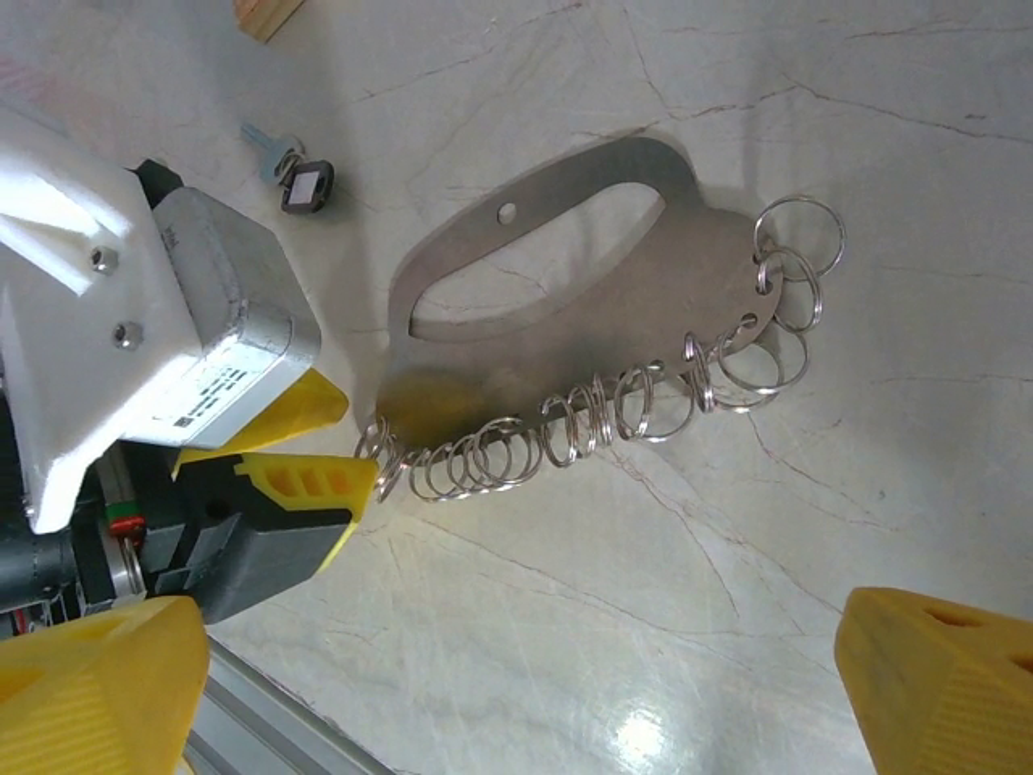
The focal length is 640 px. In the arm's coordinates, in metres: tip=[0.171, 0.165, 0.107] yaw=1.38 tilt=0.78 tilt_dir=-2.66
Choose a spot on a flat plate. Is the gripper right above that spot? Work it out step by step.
Flat plate: pixel (630, 315)
Where the gripper would land: (705, 552)
Error right in the picture ≈ -0.018 m
Error up in the picture ≈ 0.069 m
Picture right, in the arm's axes = (cos(yaw), sin(yaw)) = (cos(1.38), sin(1.38)) = (0.190, 0.982)
Picture up, in the arm's axes = (-sin(yaw), cos(yaw)) = (-0.982, 0.190)
Move = error right × picture right + error up × picture up = -0.018 × (0.190, 0.982) + 0.069 × (-0.982, 0.190) = (-0.071, -0.005) m
New position = tip + move = (0.171, 0.165) + (-0.071, -0.005) = (0.100, 0.160) m
Length of the move = √((-0.071)² + (-0.005)²) = 0.071 m
Lined up (within 0.02 m)? 0.071 ≥ 0.02, so no
